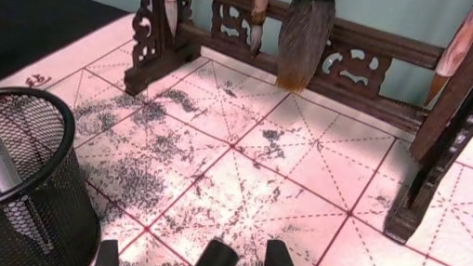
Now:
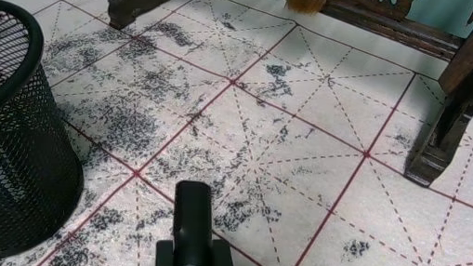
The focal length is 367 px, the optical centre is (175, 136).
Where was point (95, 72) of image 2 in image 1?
[112, 135]
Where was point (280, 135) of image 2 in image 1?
[273, 195]
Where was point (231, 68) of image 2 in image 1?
[231, 133]
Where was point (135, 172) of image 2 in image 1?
[145, 228]
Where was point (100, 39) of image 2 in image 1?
[117, 105]
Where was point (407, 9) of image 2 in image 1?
[377, 90]
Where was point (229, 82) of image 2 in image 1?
[229, 146]
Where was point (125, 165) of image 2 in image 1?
[137, 221]
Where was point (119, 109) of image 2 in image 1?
[132, 170]
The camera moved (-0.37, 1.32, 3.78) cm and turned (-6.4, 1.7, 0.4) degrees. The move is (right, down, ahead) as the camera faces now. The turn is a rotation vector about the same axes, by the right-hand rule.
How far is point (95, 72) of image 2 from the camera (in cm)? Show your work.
In image 1: (112, 135)
Lens distortion: small
Corrected for the turn = (112, 135) rotated by (6.4, -1.7, -0.4) degrees = (100, 94)
Disparity in y = 94 − 72 = 22 px
Pixels from centre = 94 − 136 = -42 px
Depth = (focal length × move down − pixels from centre × move ahead) / disparity = (367 × 1.32 − (-42) × 3.78) / 22 = (484.44 − (-158.76)) / 22 = 643.2 / 22 = 29.2 cm
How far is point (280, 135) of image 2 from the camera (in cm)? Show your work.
In image 1: (273, 195)
Lens distortion: small
Corrected for the turn = (273, 195) rotated by (6.4, -1.7, -0.4) degrees = (261, 153)
Disparity in x = 261 − 280 = -19 px
Pixels from centre = 261 − 175 = 86 px
Depth = (focal length × move right − pixels from centre × move ahead) / disparity = (367 × (-0.37) − 86 × 3.78) / (-19) = (-135.79 − 325.08) / (-19) = -460.87 / (-19) = 24.3 cm
